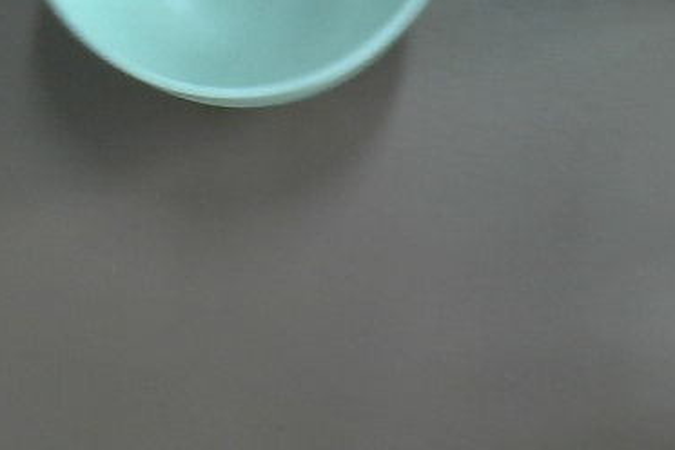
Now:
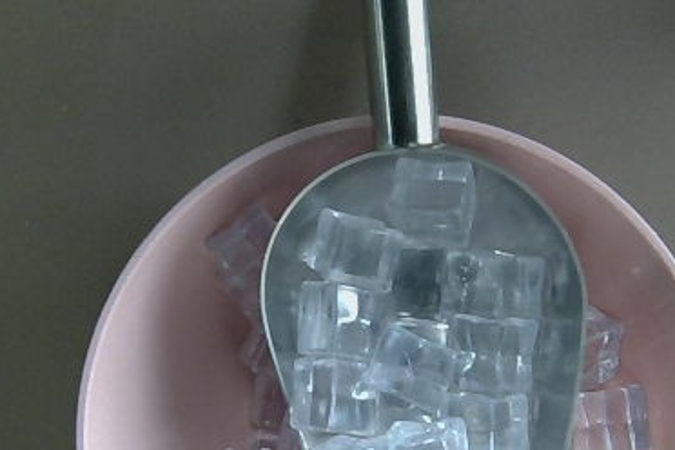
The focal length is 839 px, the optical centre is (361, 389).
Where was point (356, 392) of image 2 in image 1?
out of view
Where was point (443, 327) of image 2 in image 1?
out of view
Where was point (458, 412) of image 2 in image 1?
out of view
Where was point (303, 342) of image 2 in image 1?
out of view
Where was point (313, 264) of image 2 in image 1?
out of view
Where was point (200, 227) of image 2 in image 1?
out of view
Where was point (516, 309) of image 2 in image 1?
out of view
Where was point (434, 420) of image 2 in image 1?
out of view
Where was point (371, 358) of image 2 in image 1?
out of view
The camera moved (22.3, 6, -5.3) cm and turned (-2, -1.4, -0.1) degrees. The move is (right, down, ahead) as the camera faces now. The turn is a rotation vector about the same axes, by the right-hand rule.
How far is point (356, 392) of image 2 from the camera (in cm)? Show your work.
In image 1: out of view, so can't triangulate
Depth by eye ≈ 26.8 cm
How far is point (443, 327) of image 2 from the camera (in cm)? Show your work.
In image 1: out of view, so can't triangulate
Depth by eye ≈ 26.4 cm
